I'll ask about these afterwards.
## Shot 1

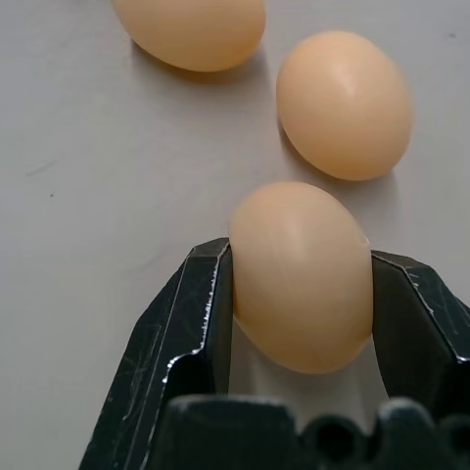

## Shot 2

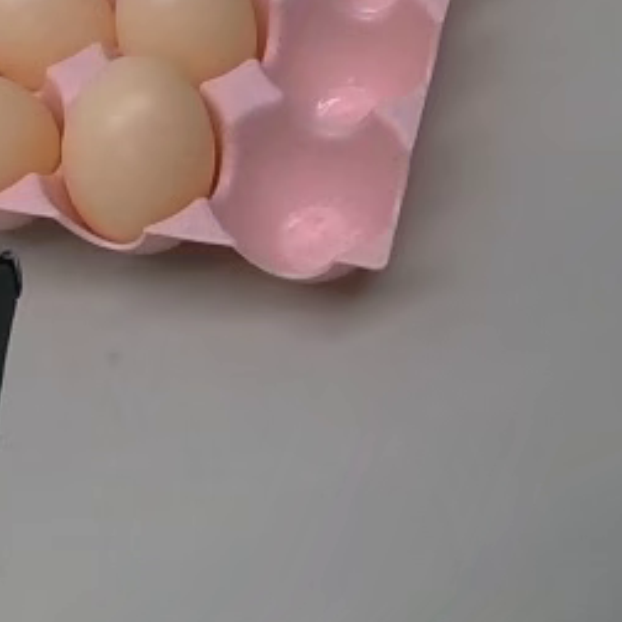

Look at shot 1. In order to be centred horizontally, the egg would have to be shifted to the left.
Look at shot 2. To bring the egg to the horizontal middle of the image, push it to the right.
